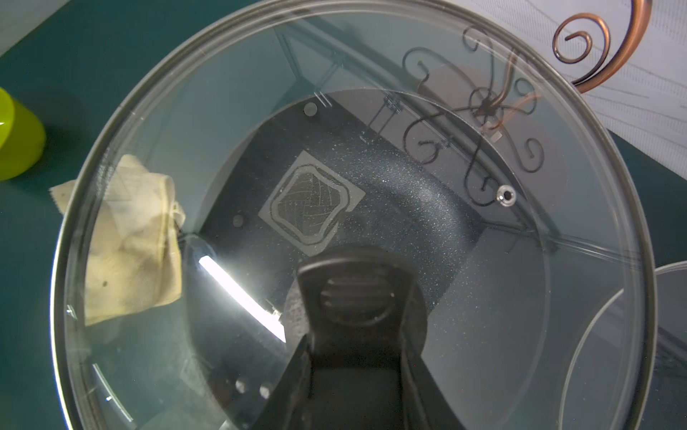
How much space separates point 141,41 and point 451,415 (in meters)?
0.569

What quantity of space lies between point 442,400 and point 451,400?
0.156 meters

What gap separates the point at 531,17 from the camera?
32.0 cm

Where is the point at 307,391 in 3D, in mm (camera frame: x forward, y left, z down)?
(76, 13, 53)

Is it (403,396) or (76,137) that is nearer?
(403,396)

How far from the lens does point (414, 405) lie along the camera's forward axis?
0.068m

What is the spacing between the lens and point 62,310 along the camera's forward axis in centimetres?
10.0

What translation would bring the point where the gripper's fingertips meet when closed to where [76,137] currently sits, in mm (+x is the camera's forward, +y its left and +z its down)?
(251, 391, -150)

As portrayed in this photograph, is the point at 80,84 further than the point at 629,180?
Yes

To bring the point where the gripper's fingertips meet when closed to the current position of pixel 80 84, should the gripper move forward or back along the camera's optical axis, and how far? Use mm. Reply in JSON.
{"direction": "forward", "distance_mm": 273}

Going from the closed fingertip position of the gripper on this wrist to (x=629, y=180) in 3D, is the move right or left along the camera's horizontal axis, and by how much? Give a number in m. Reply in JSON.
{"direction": "right", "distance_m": 0.127}

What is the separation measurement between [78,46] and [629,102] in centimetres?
80.3

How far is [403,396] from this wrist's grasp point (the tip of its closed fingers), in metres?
0.026

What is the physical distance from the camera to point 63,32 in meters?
0.390

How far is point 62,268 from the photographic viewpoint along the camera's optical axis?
10.1 centimetres

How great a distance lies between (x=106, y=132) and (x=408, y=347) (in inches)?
5.82

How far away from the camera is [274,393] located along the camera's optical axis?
0.068 metres

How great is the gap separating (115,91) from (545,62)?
519 mm

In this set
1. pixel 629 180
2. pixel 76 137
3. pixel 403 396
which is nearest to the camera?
pixel 403 396

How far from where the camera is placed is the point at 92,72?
372 millimetres

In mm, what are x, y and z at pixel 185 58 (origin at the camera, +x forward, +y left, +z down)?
(111, 75, -66)

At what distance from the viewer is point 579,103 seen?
11.0cm

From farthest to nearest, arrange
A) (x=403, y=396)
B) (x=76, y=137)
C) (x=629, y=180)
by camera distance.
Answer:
1. (x=76, y=137)
2. (x=629, y=180)
3. (x=403, y=396)

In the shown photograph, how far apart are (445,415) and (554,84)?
0.135m

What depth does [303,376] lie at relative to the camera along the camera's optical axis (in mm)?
76

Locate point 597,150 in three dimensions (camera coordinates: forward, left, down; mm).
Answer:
(113, -118, -27)
